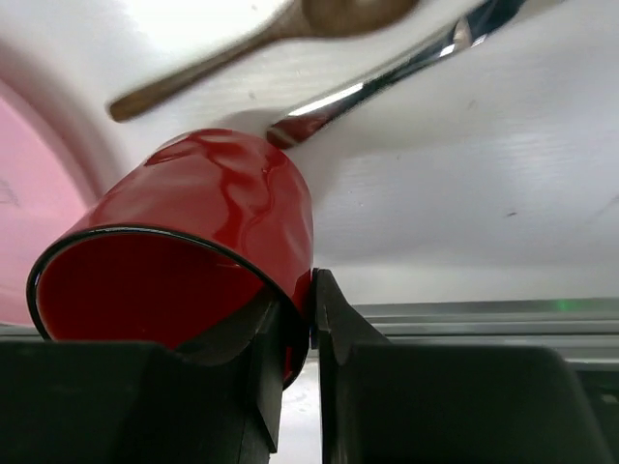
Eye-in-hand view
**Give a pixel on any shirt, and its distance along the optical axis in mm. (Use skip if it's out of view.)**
skip

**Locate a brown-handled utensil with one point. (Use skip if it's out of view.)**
(242, 48)

